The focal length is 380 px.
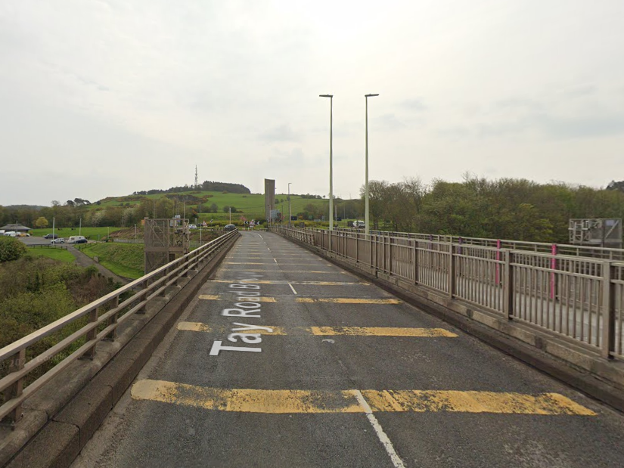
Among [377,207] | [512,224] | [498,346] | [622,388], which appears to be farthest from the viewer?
[377,207]

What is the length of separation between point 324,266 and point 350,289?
7004mm

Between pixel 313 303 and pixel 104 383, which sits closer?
pixel 104 383

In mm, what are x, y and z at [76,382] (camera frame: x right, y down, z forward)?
(-2527, 1596, 3876)

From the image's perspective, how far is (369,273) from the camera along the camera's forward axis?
48.0 feet

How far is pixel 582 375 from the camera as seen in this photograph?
5.01m

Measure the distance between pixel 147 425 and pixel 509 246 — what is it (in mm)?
22666

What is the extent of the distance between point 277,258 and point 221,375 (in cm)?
1764

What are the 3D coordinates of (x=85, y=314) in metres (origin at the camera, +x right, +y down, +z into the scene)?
(-2.71, 0.97, 4.33)

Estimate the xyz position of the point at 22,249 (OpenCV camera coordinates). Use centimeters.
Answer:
(-5575, 309, 6907)

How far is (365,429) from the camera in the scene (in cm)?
383

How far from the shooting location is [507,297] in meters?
6.82

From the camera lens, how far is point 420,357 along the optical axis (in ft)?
19.7

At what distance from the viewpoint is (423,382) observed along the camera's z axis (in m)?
5.03

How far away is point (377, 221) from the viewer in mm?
60401

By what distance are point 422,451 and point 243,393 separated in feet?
6.96

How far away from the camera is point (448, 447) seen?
357 centimetres

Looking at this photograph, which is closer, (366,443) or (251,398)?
(366,443)

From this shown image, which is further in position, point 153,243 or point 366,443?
point 153,243

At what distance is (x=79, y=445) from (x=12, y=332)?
67.4 feet

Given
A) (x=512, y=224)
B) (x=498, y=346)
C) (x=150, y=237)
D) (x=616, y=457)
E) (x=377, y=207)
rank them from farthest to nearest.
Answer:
(x=377, y=207) → (x=512, y=224) → (x=150, y=237) → (x=498, y=346) → (x=616, y=457)

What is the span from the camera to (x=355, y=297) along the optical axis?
35.9ft

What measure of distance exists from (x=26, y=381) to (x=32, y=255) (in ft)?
251
